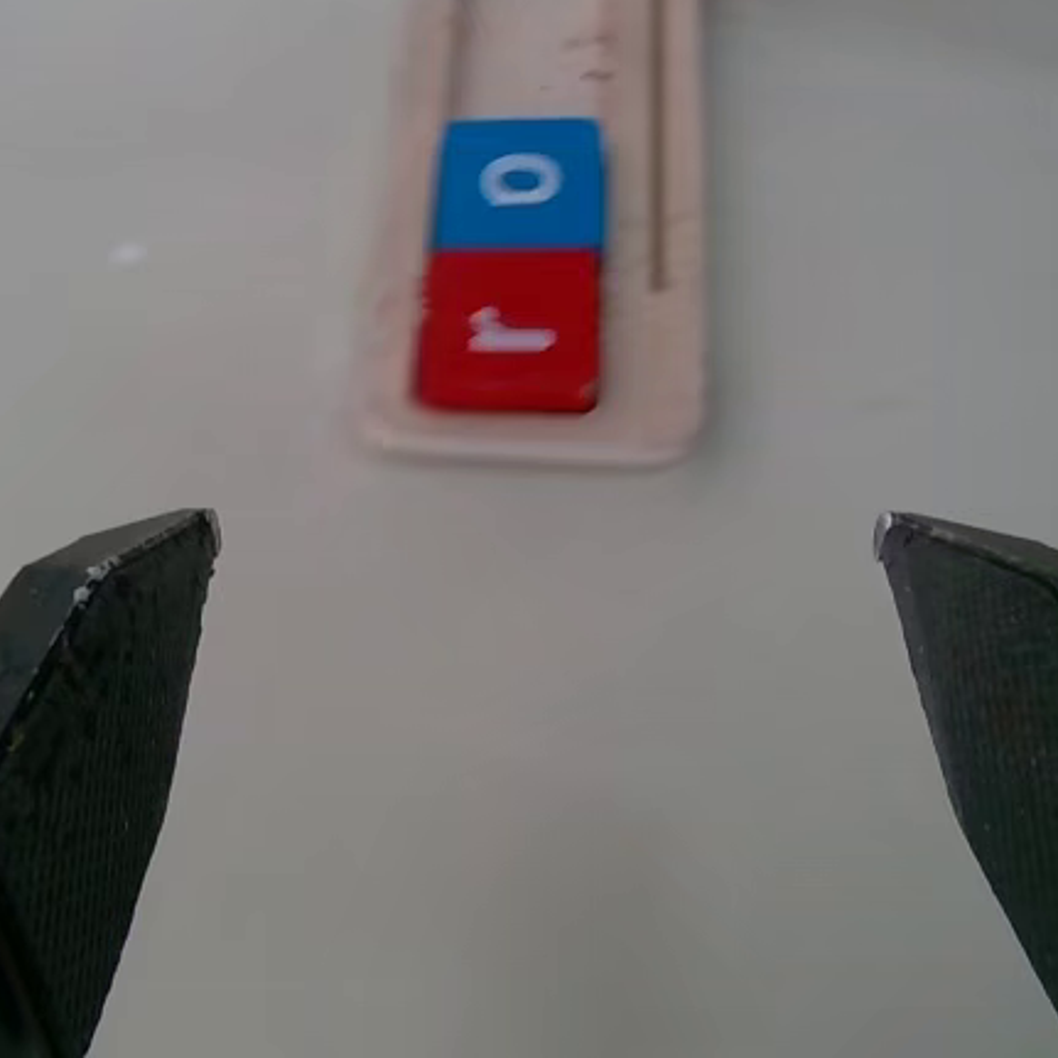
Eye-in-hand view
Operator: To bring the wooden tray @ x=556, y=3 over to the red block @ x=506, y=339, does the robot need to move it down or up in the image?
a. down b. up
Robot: a.
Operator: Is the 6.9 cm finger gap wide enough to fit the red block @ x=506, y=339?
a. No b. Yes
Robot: b.
